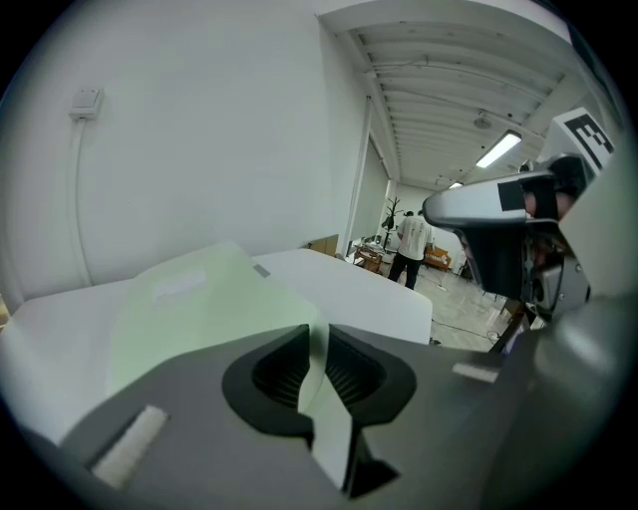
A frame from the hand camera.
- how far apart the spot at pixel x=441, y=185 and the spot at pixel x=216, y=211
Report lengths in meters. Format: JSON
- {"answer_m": 6.20}
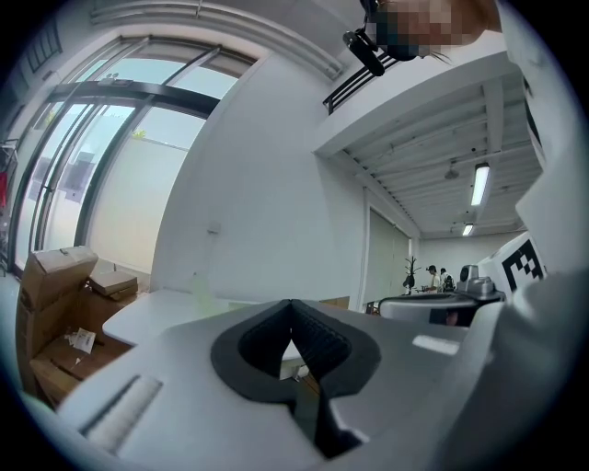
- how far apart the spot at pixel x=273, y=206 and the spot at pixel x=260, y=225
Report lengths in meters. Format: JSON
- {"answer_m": 0.21}
